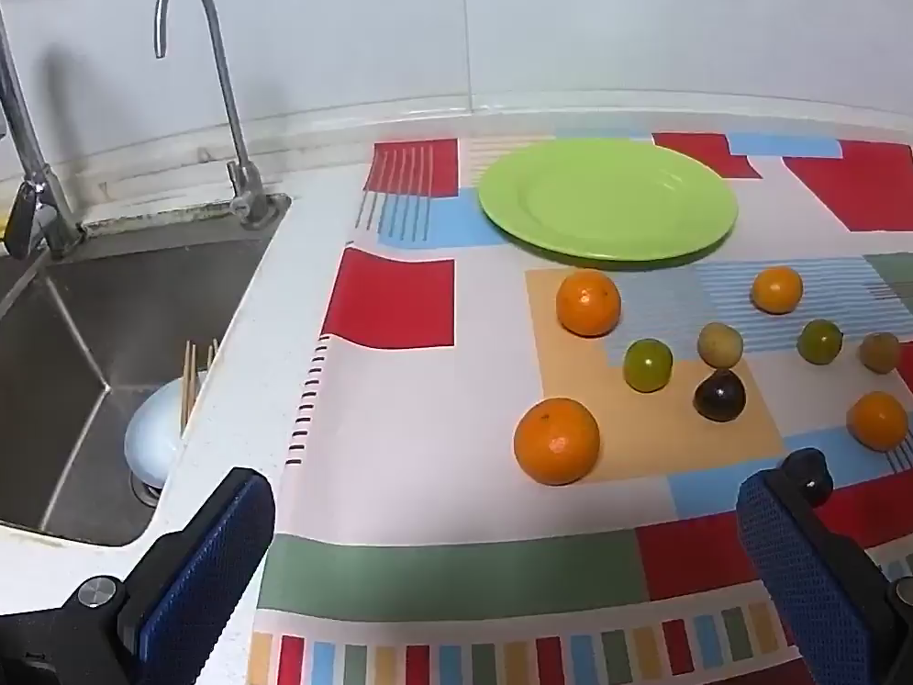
Q: Suppose the image is cut in two down the middle and only the left piece is saved. Is the dark fruit at pixel (718, 396) in the saved piece?
A. yes
B. no
A: B
Q: If a vertical crop line were drawn between the dark fruit at pixel (718, 396) and the small orange fruit at pixel (555, 442), which side, left or right, should you keep to retain the dark fruit at pixel (718, 396)?
A. left
B. right
A: B
